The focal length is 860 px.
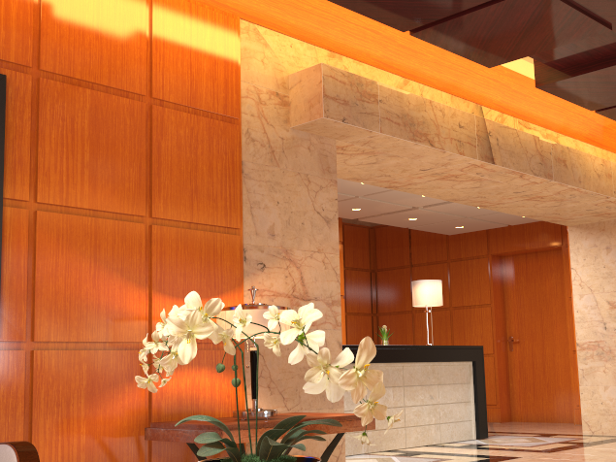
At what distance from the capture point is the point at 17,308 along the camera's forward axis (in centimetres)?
480

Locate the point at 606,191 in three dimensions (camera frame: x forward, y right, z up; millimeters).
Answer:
(9621, 3344, 439)

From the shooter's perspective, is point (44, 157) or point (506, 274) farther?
point (506, 274)

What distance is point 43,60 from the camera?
5.12m

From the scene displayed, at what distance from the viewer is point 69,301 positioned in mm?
5027

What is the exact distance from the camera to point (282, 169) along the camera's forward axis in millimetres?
6504

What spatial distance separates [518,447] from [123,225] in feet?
19.0

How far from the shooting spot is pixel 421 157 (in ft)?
25.1

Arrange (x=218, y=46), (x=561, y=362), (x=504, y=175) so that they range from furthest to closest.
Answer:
1. (x=561, y=362)
2. (x=504, y=175)
3. (x=218, y=46)

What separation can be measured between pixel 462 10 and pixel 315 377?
4.33 metres

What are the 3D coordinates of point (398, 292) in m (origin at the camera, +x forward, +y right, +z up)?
(15.21, 1.60, -1.09)

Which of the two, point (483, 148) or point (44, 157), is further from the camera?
point (483, 148)

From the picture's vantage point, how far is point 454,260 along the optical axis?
14463mm

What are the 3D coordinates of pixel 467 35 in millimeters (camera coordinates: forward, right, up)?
(6302, 1163, 1428)

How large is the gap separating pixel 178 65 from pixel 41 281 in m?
1.81

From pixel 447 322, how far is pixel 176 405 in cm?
950

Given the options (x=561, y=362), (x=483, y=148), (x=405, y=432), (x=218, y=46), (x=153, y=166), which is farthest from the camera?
(x=561, y=362)

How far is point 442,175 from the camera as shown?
835 cm

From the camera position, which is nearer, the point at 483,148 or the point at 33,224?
the point at 33,224

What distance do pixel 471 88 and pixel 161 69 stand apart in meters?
3.82

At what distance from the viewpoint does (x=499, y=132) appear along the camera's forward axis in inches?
320

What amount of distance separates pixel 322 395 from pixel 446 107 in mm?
2790

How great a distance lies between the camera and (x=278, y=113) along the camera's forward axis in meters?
6.55
